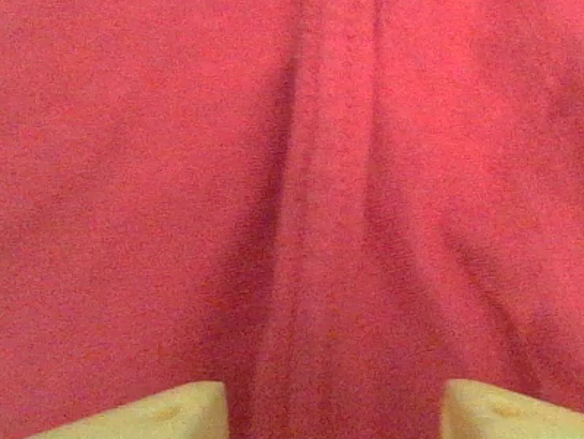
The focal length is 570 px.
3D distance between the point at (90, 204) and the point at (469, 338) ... 0.08 metres
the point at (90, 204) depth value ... 0.11 metres
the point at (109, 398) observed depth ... 0.11 metres
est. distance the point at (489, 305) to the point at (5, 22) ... 0.11 metres
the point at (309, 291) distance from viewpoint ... 0.11 metres
